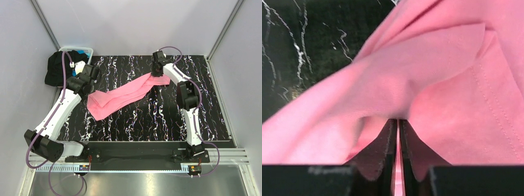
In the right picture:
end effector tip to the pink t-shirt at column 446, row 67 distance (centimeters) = 5
